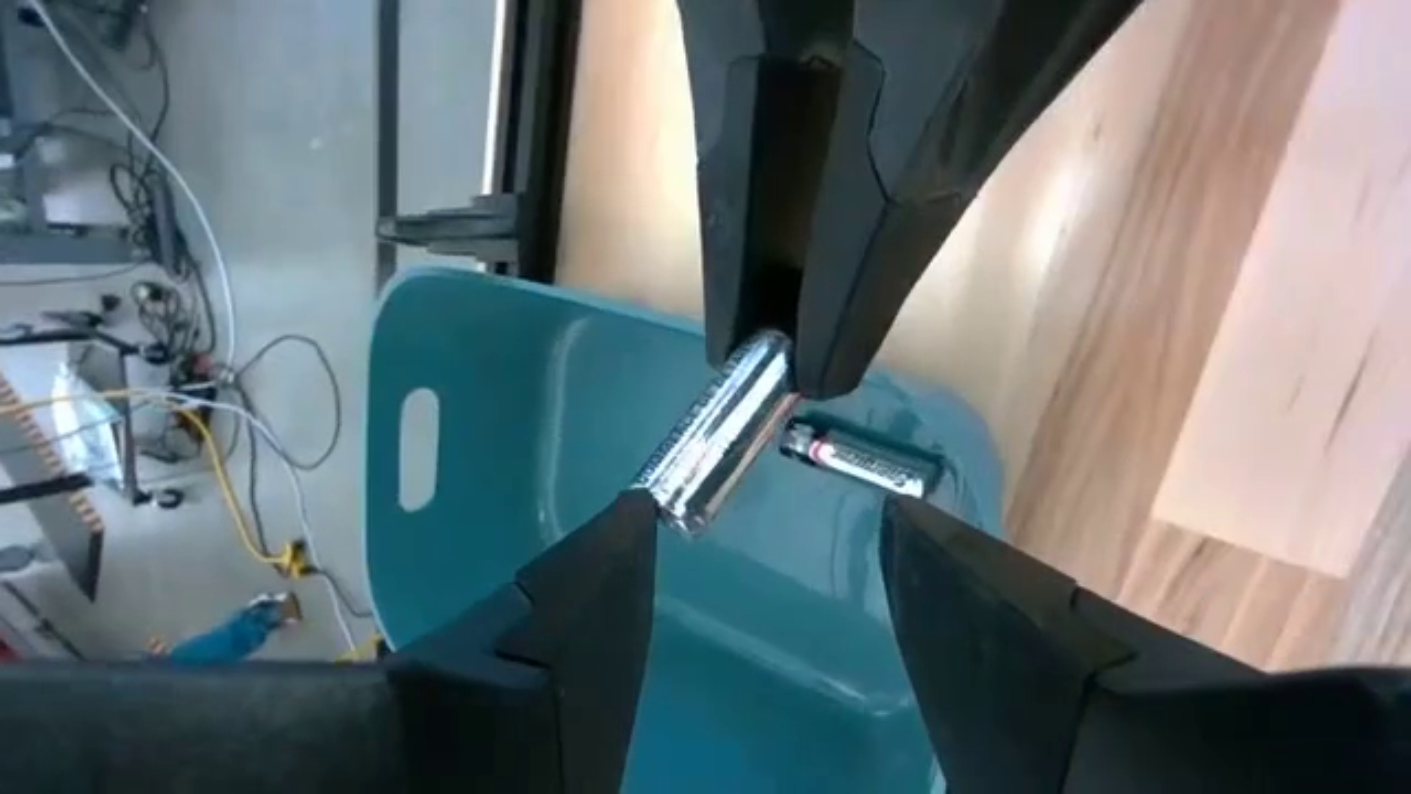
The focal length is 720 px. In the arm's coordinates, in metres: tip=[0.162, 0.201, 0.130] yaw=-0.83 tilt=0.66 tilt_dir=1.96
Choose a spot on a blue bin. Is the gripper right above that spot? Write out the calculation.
Blue bin: pixel (488, 442)
Going straight down, the gripper lands at: (1001, 420)
Gap right in the picture ≈ -0.182 m
Gap up in the picture ≈ -0.019 m
Picture right, in the arm's axes = (cos(yaw), sin(yaw)) = (cos(-0.83), sin(-0.83)) = (0.675, -0.738)
Picture up, in the arm's axes = (-sin(yaw), cos(yaw)) = (0.738, 0.675)
Move = gap right × picture right + gap up × picture up = -0.182 × (0.675, -0.738) + (-0.019) × (0.738, 0.675) = (-0.137, 0.121) m
Goal = tip + move = (0.162, 0.201) + (-0.137, 0.121) = (0.025, 0.322) m
Distance to move = √((-0.137)² + 0.121²) = 0.183 m
Lined up (within 0.02 m)? 0.183 ≥ 0.02, so no
